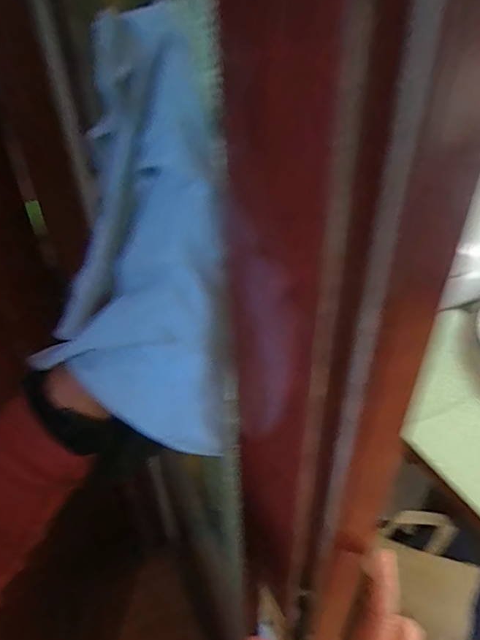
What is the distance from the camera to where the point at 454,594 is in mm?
958

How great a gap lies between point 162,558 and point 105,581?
0.168 m

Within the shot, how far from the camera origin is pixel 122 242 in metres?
0.238

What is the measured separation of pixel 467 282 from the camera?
4.961 feet

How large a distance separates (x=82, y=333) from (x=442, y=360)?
111.3 cm

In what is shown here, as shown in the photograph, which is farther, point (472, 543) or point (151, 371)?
point (472, 543)

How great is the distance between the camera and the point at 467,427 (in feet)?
3.370

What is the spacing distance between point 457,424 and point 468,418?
44 mm

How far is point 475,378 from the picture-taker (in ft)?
3.745

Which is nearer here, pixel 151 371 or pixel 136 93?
pixel 136 93

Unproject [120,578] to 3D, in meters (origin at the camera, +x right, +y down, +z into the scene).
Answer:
(-0.340, 0.738, 1.191)

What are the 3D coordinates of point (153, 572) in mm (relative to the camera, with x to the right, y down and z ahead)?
(-246, 720, 1196)

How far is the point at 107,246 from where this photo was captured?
23.7cm

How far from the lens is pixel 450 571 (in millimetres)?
973

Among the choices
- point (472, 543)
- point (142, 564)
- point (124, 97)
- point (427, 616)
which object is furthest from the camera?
point (142, 564)

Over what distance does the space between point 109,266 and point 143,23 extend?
117 millimetres

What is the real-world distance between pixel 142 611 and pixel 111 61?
1363 mm

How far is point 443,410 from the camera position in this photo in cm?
105.1

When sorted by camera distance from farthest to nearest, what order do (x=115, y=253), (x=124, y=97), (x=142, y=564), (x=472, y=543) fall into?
(x=142, y=564)
(x=472, y=543)
(x=115, y=253)
(x=124, y=97)

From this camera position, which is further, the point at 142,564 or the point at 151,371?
the point at 142,564

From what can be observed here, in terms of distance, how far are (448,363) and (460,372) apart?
0.037 m

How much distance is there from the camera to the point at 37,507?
30.7 cm

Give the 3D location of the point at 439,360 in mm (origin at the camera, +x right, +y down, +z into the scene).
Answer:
(531, 109, 1164)
